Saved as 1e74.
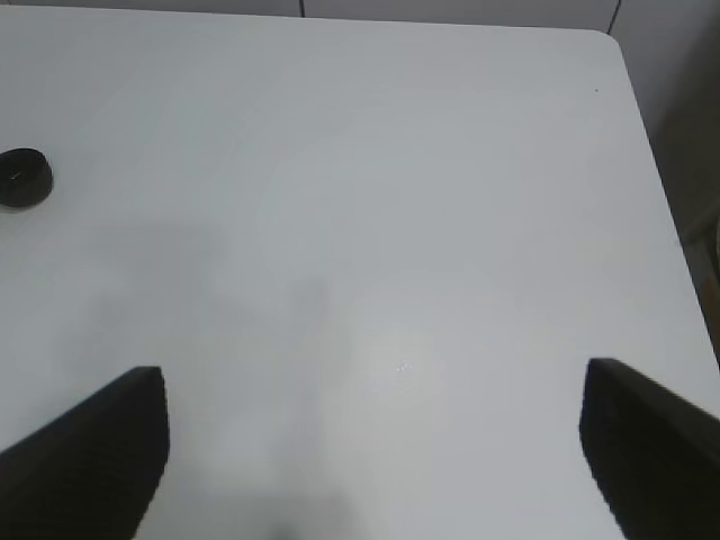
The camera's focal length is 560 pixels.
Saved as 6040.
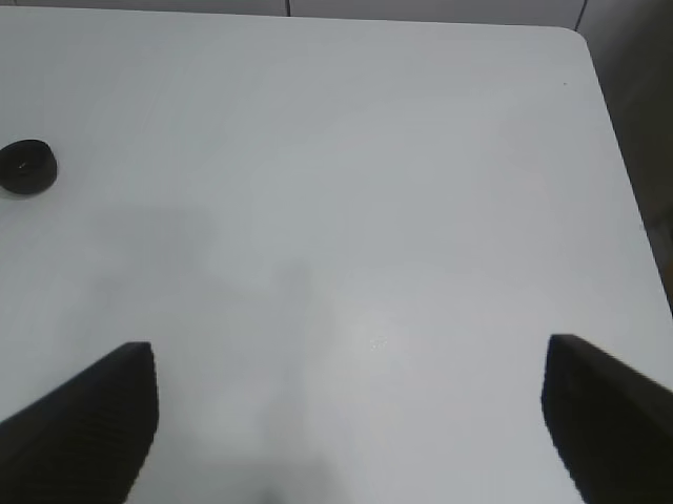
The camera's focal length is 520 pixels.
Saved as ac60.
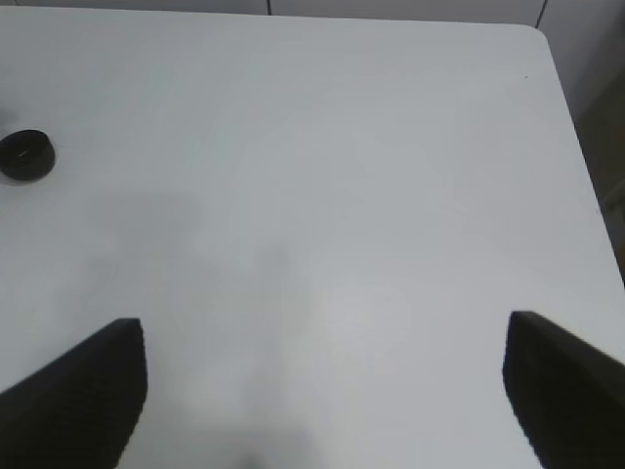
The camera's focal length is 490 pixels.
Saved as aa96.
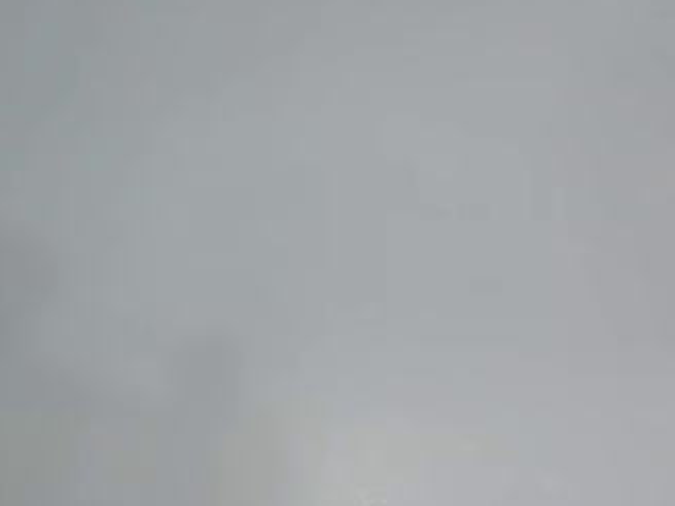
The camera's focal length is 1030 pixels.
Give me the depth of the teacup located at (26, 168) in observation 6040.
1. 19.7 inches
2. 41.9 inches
1. 19.7 inches
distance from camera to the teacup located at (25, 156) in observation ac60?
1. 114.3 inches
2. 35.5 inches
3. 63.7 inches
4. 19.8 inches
4. 19.8 inches
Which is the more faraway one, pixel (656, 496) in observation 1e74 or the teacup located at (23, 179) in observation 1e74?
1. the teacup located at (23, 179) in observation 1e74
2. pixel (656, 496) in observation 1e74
1. the teacup located at (23, 179) in observation 1e74
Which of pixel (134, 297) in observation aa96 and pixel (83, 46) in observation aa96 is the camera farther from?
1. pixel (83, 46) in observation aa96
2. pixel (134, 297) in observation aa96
1. pixel (83, 46) in observation aa96
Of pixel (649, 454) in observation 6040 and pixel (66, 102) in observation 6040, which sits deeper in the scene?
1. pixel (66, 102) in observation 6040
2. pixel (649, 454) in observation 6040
1. pixel (66, 102) in observation 6040
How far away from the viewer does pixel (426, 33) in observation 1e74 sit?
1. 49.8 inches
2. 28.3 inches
2. 28.3 inches
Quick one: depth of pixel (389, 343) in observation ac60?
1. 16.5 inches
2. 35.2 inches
1. 16.5 inches
